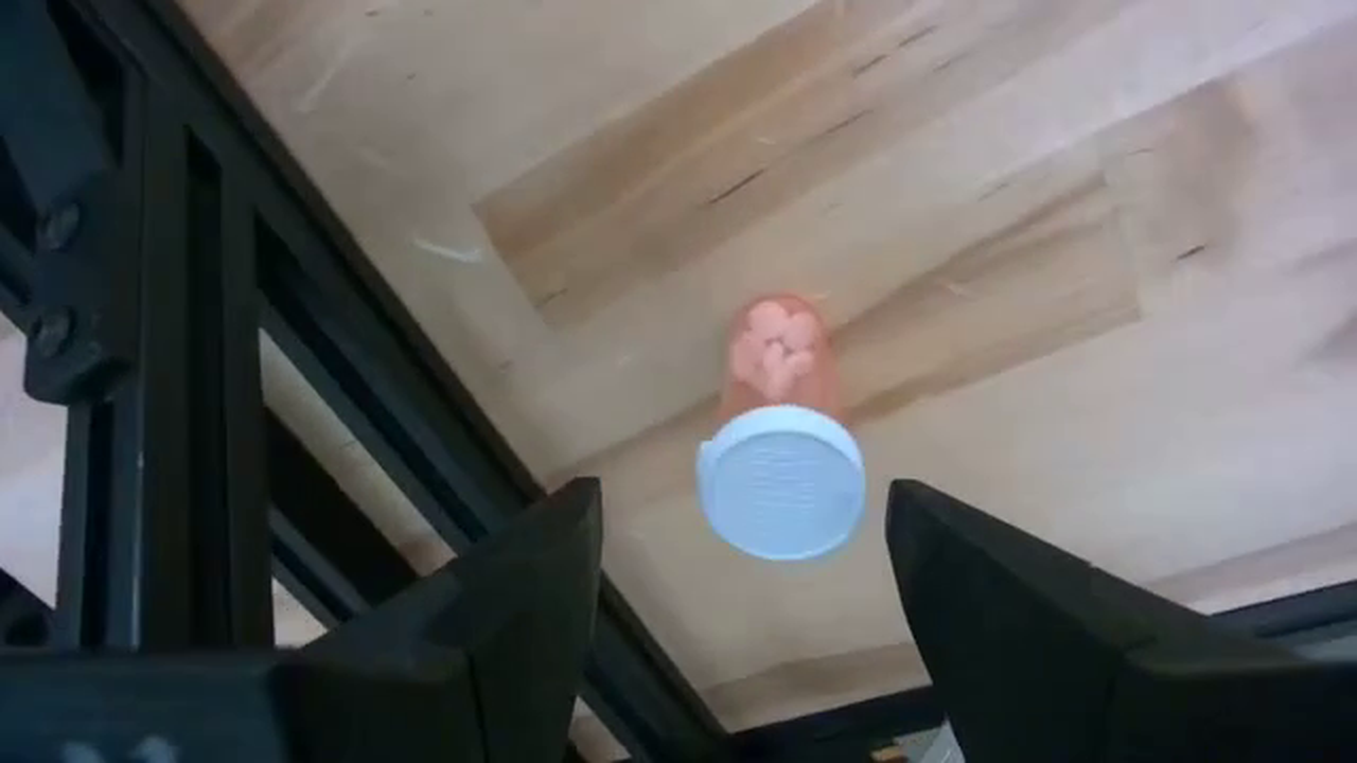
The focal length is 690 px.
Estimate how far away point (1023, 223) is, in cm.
15.1
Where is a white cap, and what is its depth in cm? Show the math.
Position in the image: (779, 463)
Opposite edges: (698, 482), (864, 482)
Size in pixels = 864 - 698 = 166 px
True size ~ 2.8 cm
Distance = focal length * true size / size in pixels = 690 * 2.8 / 166 = 11.6 cm
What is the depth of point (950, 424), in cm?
17.9
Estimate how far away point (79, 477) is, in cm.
10.4
